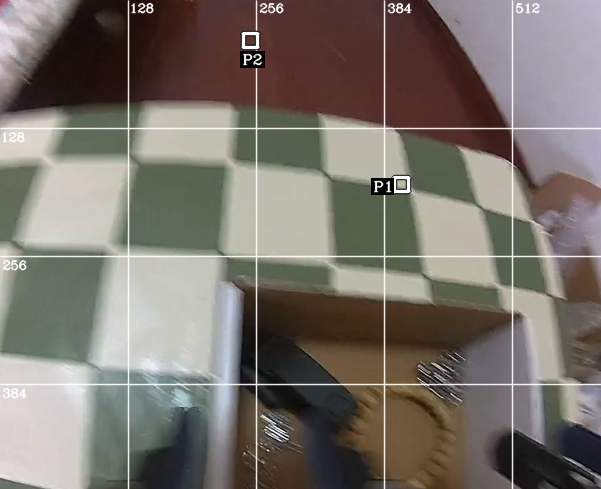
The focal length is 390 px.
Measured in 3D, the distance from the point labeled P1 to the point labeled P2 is 105 cm.
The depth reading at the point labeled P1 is 33 cm.
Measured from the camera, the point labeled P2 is 114 cm away.
